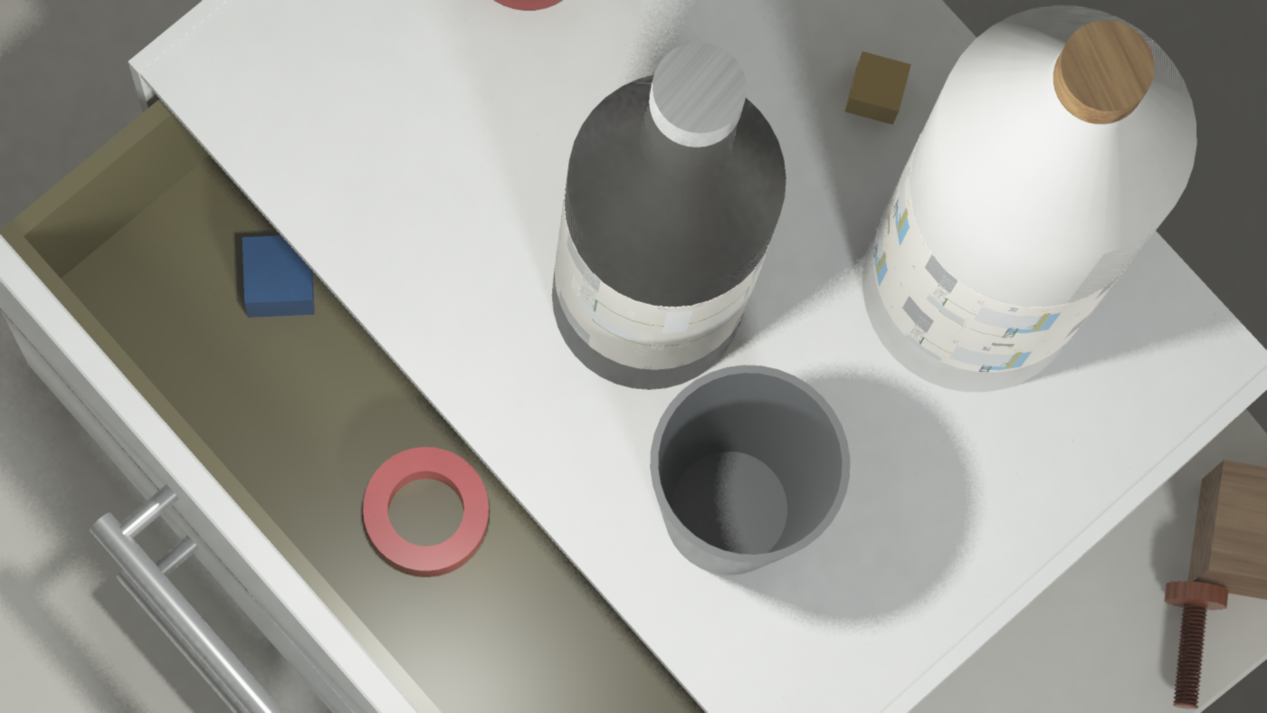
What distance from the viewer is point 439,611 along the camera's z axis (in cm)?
160.6

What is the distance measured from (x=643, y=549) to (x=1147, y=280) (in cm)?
22.9

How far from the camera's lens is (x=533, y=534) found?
5.298 feet

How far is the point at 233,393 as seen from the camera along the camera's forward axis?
1.62 meters

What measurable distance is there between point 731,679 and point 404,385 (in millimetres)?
230

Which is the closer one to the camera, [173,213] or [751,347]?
[751,347]

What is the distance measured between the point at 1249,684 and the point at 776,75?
98.6 cm

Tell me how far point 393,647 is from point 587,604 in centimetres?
8.4

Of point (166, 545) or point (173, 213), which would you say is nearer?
point (173, 213)

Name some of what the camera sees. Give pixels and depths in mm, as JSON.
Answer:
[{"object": "cube", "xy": [275, 279], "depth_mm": 1602}, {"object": "cup", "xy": [747, 468], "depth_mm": 1490}]

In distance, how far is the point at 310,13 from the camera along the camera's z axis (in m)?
1.52

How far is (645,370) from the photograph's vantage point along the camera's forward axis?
1463 millimetres

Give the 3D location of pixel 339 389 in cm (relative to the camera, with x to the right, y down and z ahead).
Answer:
(-12.5, 1.4, 162.3)

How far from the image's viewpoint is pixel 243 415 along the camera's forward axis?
161.9cm

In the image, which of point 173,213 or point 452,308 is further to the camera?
point 173,213

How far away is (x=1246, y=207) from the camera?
8.084ft

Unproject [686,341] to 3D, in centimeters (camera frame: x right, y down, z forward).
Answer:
(2.0, -0.6, 141.5)

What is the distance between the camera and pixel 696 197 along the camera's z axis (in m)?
1.28
